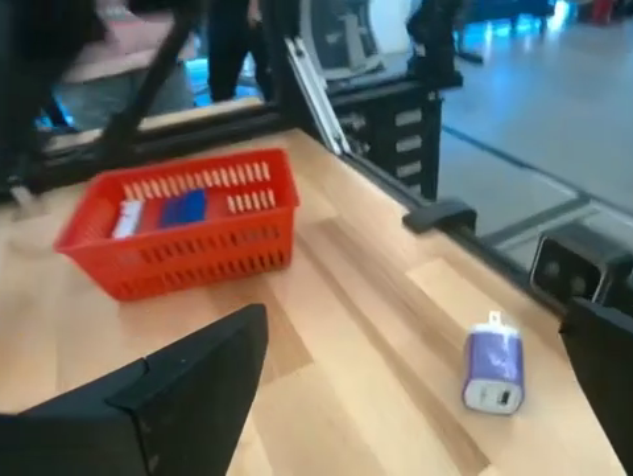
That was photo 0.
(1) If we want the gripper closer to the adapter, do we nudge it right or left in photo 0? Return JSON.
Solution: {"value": "right"}
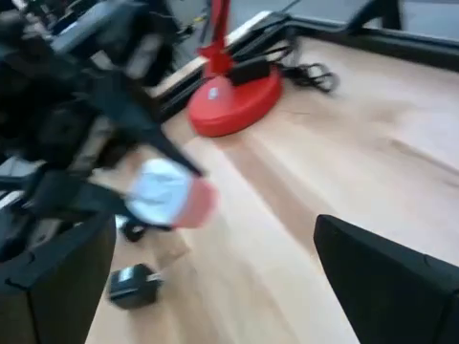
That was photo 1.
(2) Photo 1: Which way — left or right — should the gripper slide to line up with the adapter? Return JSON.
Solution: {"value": "left"}
